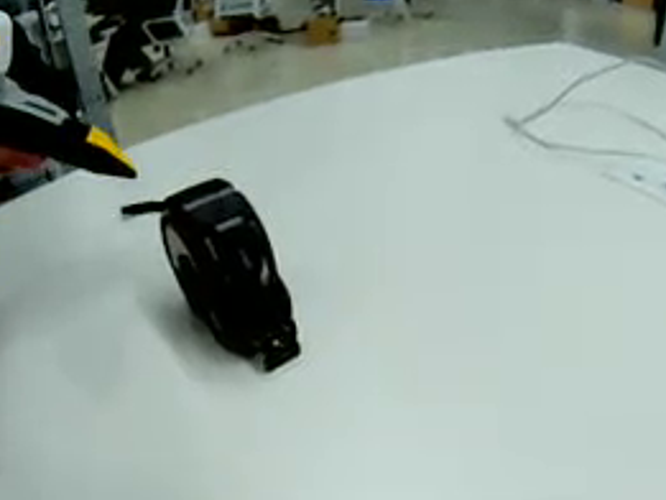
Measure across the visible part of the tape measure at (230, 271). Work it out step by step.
Actual size ≈ 10.9 cm
Opposite edges: (177, 195), (291, 358)
Size in the image = √((291 - 177)² + (358 - 195)²) = 199 px
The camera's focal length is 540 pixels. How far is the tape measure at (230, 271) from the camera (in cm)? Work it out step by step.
Depth = focal length · actual size / size in the image = 540 · 10.9 / 199 = 29.6 cm
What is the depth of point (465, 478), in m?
0.229
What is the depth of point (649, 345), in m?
0.275
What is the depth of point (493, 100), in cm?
62.7
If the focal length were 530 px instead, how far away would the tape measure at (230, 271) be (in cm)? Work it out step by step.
Depth = focal length · actual size / size in the image = 530 · 10.9 / 199 = 29.0 cm
